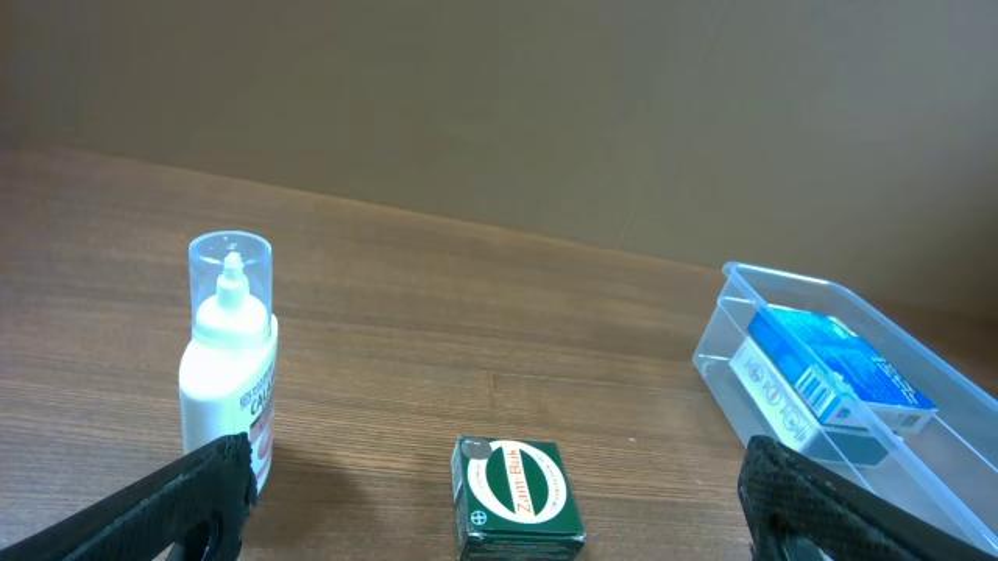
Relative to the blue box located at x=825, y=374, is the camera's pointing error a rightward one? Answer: no
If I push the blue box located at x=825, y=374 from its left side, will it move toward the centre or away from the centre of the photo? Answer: away from the centre
